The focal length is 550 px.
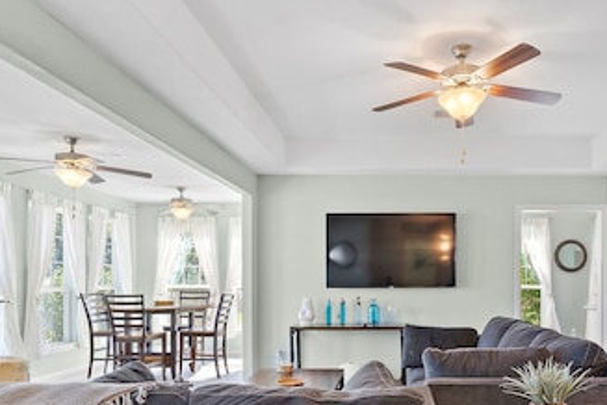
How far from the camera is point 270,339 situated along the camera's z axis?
627 cm

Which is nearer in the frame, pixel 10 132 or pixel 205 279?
pixel 10 132

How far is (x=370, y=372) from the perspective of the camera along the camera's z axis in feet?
7.42

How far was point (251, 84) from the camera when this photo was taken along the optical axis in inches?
179

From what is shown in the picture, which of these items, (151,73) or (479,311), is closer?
(151,73)

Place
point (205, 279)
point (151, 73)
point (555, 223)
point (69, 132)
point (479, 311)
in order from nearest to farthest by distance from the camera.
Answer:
point (151, 73), point (69, 132), point (479, 311), point (555, 223), point (205, 279)

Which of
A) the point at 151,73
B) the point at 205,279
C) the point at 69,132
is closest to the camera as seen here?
the point at 151,73

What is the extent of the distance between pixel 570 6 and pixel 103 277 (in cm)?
732

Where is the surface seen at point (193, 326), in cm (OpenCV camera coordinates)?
(-148, 175, 785)

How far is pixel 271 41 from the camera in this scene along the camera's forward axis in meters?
3.70

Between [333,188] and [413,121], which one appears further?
[333,188]

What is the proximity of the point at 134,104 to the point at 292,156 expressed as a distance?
8.68 feet

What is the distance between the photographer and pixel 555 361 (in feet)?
8.82

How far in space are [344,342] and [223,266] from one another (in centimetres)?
326

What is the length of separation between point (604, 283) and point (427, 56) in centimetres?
370

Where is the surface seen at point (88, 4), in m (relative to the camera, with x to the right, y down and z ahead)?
(-0.92, -0.85, 2.77)

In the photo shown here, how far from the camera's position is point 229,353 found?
28.3 feet

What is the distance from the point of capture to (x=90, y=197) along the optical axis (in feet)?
26.6

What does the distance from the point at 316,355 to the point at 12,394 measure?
15.3 feet

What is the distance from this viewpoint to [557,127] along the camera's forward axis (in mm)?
5343

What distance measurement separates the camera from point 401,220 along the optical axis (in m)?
6.17

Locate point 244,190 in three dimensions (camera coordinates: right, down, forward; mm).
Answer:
(-590, -98, 6118)

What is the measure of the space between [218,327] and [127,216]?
2.60 m
